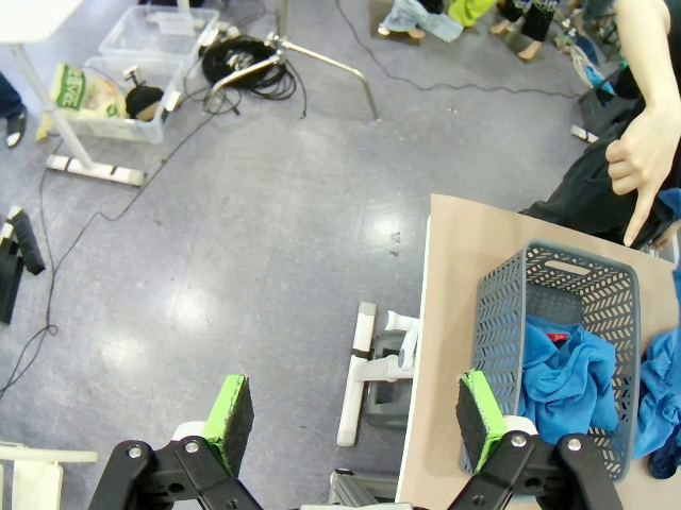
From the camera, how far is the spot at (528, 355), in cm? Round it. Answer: 44 centimeters.
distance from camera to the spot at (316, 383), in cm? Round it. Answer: 126 centimeters.
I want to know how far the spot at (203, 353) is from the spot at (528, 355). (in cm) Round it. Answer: 108 centimeters.
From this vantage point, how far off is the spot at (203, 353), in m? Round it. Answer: 1.23 meters.
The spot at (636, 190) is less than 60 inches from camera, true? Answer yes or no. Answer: Yes.
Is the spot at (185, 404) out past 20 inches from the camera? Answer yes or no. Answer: Yes.
